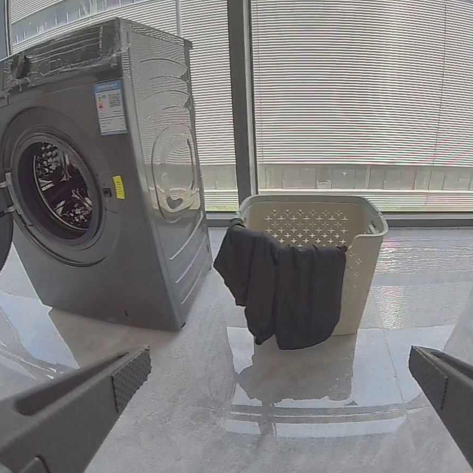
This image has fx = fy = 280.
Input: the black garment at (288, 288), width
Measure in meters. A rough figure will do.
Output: It measures about 0.30 m.
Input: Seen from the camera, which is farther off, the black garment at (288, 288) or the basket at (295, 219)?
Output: My answer is the basket.
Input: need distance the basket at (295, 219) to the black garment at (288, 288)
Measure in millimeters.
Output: Around 284 mm.
